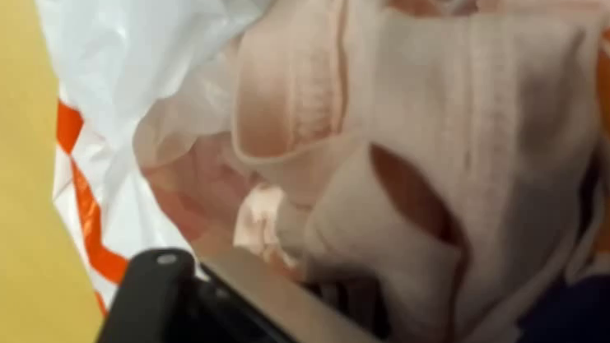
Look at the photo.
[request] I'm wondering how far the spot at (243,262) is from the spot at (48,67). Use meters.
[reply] 0.276 meters
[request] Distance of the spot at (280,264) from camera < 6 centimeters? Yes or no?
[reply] no
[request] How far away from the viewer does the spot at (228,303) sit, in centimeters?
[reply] 11.1 centimeters
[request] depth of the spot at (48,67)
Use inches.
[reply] 13.6 inches
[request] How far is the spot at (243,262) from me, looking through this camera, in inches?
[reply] 4.6 inches
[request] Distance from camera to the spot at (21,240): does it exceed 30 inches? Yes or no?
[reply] no
